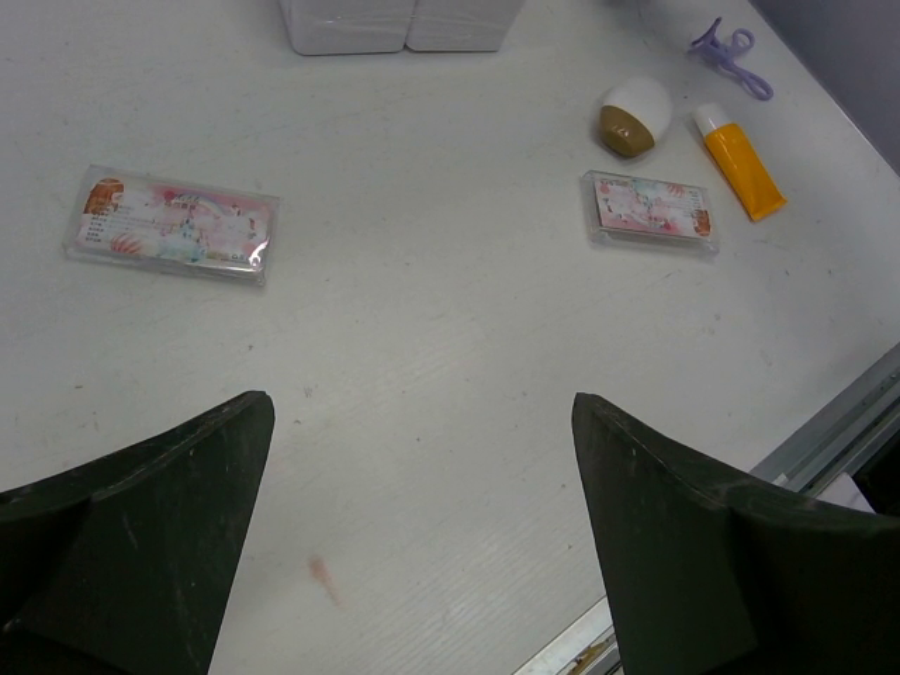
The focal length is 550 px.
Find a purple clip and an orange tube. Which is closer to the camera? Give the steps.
Purple clip: pixel (723, 56), depth ≈ 55.4 cm
Orange tube: pixel (738, 161), depth ≈ 49.6 cm
Comparison: 49.6 < 55.4
Closer to the camera: orange tube
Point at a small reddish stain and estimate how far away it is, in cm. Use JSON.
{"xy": [324, 574], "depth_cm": 30.9}
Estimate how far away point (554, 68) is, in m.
0.50
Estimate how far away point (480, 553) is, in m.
0.34
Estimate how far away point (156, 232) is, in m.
0.34
